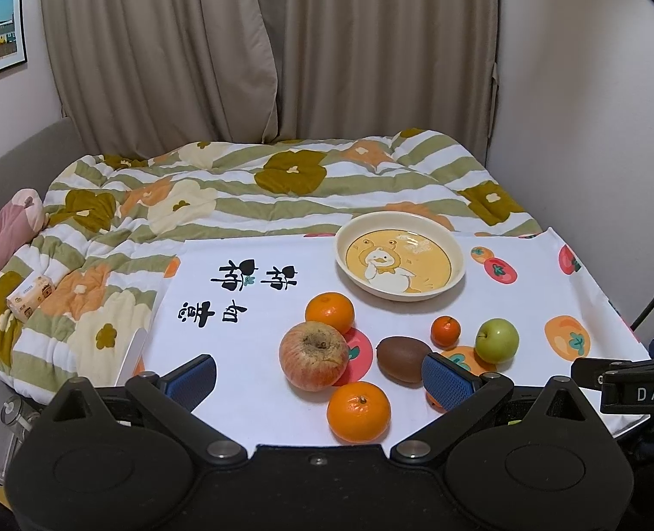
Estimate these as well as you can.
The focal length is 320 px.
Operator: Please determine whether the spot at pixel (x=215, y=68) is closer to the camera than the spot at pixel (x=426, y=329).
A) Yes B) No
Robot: B
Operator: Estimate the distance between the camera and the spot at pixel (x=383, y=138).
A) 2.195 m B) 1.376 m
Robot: B
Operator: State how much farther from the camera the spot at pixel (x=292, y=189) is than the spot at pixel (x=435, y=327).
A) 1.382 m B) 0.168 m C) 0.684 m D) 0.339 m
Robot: C
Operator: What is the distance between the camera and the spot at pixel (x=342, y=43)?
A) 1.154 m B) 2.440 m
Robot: A
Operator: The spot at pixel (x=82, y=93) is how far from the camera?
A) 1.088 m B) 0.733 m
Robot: A
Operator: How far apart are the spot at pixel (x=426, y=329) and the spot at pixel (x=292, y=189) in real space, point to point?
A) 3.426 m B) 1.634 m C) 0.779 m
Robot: C
